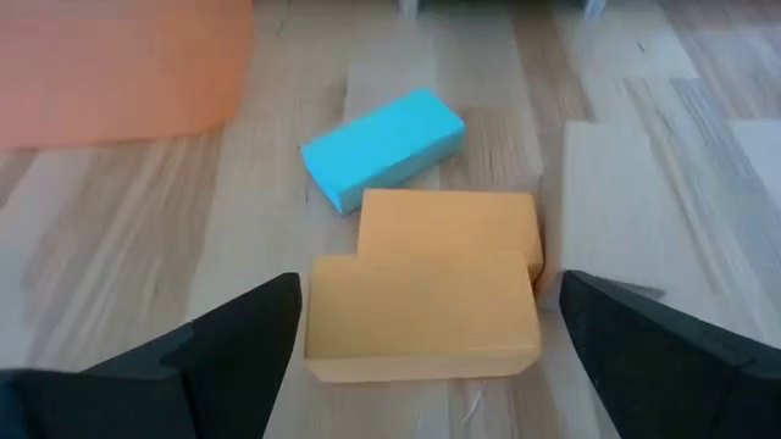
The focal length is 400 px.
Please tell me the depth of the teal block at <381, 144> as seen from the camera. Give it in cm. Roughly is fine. ~16 cm
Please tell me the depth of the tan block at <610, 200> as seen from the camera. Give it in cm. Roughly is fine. ~12 cm
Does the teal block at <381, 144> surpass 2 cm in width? Yes
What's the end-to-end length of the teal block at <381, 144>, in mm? ~64 mm
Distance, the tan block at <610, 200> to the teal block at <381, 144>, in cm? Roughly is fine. ~8 cm
